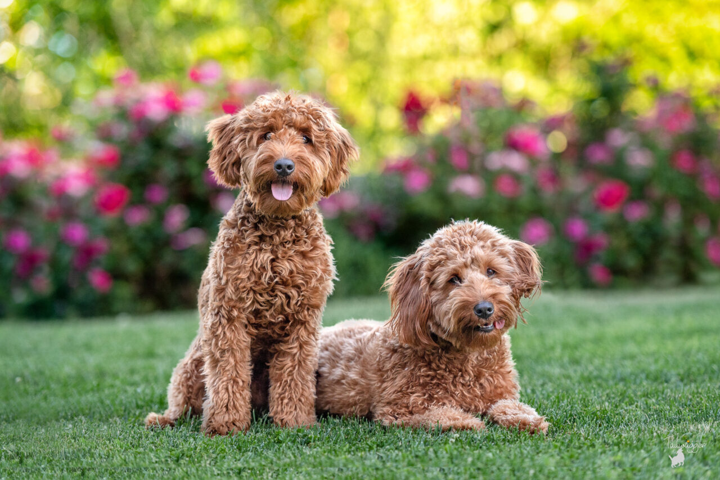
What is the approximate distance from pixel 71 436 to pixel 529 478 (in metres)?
2.30

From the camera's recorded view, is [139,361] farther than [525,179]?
No

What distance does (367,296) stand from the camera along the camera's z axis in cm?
956

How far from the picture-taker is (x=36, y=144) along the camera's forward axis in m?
9.80

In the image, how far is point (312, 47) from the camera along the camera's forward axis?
17.2 m

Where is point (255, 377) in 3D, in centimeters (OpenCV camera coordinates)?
(-57, 75, 402)

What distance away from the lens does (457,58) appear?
535 inches

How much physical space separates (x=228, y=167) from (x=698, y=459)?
100 inches

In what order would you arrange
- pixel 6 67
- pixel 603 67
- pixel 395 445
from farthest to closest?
pixel 603 67, pixel 6 67, pixel 395 445

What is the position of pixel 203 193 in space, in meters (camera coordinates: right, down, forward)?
(-1.86, -0.55, 8.71)

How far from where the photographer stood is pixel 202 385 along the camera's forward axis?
3971 millimetres

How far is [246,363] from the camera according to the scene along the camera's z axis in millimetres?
3723

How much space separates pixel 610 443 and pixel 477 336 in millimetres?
741

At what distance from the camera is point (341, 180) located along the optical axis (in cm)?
402

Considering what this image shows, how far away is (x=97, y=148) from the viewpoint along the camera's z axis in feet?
28.5

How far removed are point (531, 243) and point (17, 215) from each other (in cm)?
644

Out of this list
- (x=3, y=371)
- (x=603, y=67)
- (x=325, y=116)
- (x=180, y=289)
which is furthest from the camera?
(x=603, y=67)

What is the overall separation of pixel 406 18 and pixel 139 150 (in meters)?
9.10

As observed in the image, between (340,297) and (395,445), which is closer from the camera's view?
(395,445)

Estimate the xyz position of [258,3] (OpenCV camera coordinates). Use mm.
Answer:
(-2092, -4879, 15102)

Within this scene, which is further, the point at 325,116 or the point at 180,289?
the point at 180,289

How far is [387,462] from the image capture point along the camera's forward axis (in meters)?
2.97

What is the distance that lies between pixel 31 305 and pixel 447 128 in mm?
5775
